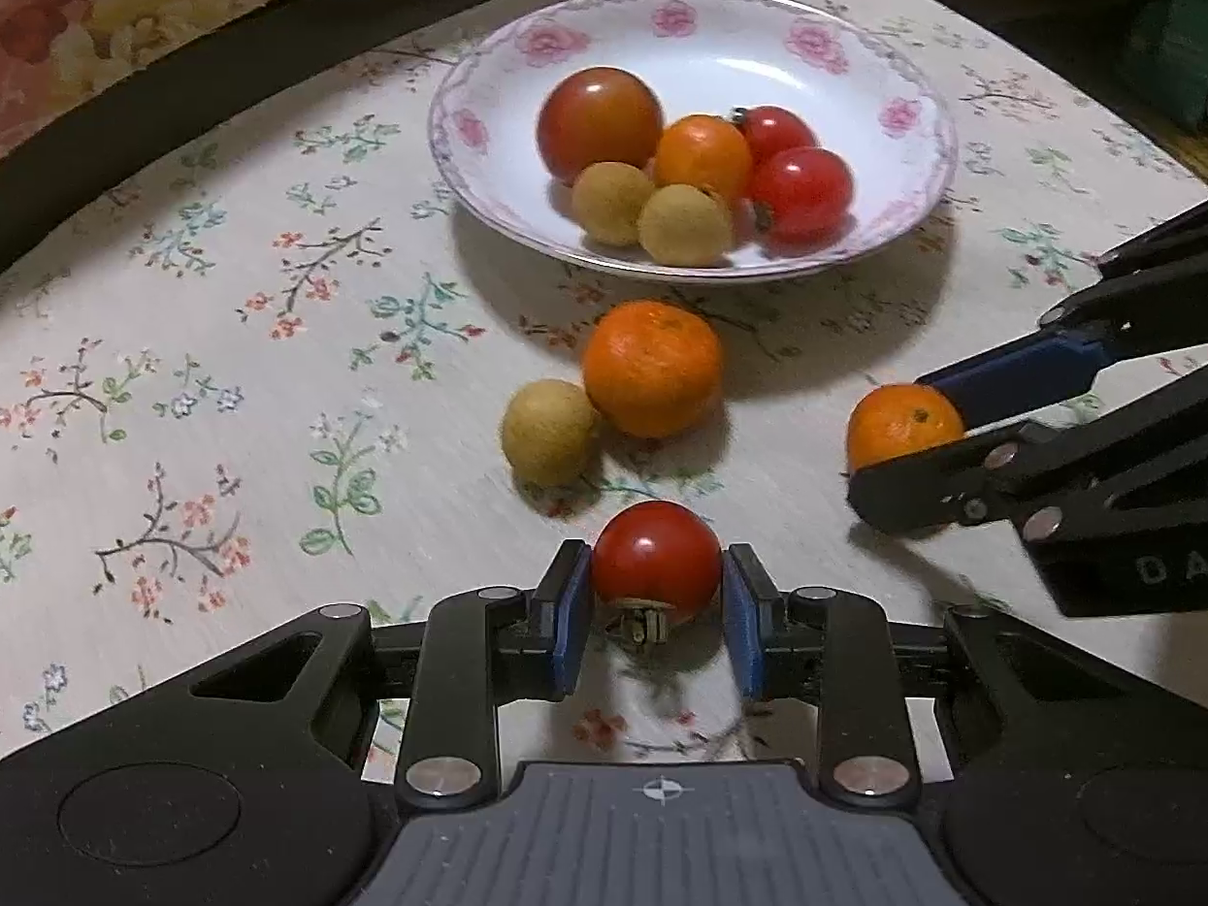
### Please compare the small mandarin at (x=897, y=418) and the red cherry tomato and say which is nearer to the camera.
The red cherry tomato.

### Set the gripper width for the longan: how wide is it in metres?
I'd put it at 0.025 m.

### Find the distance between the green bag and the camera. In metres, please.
0.718 m from the camera.

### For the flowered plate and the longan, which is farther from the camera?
The flowered plate lies farther out.

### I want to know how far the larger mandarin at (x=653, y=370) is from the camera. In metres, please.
It's 0.172 m away.

